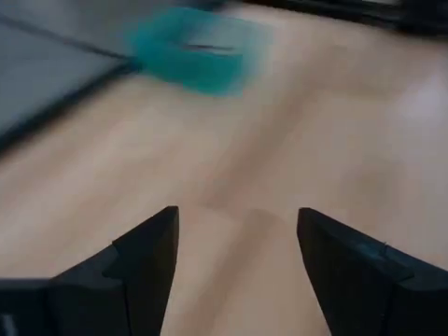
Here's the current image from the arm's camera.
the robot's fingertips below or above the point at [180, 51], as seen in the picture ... Below.
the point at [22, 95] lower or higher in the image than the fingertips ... Higher.
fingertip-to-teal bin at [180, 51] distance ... 355 millimetres.
